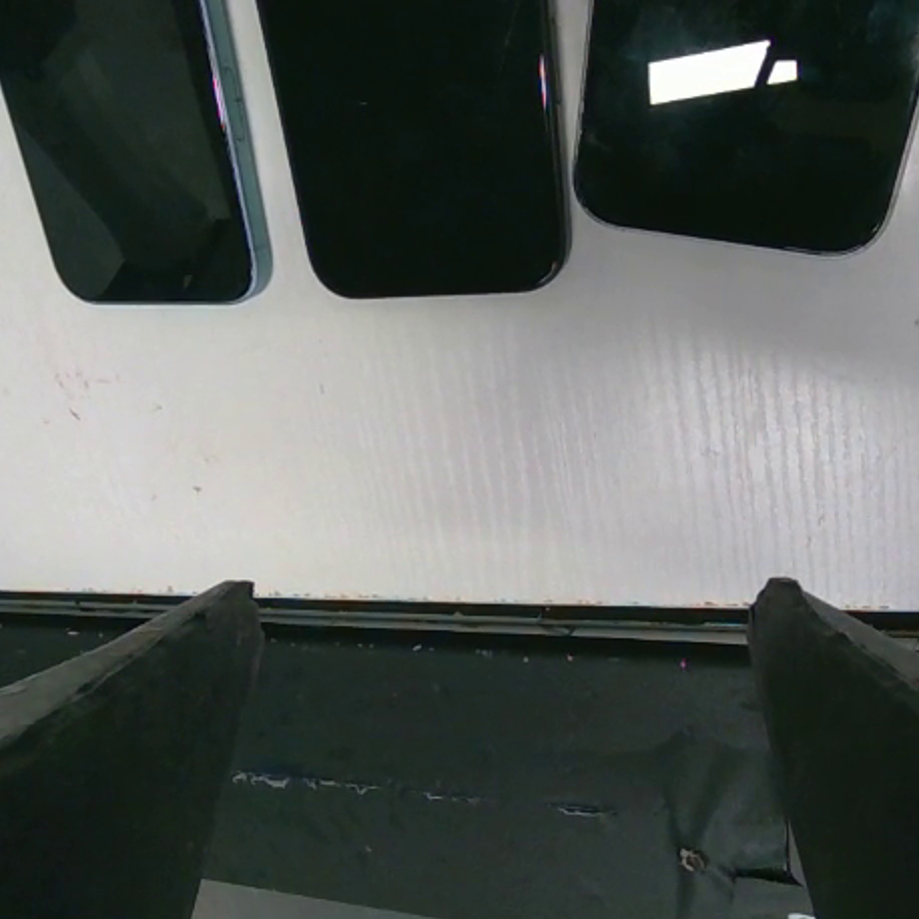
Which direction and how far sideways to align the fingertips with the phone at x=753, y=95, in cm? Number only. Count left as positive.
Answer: -5.2
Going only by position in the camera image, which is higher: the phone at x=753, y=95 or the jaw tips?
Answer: the phone at x=753, y=95
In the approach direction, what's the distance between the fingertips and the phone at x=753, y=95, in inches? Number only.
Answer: 4.0
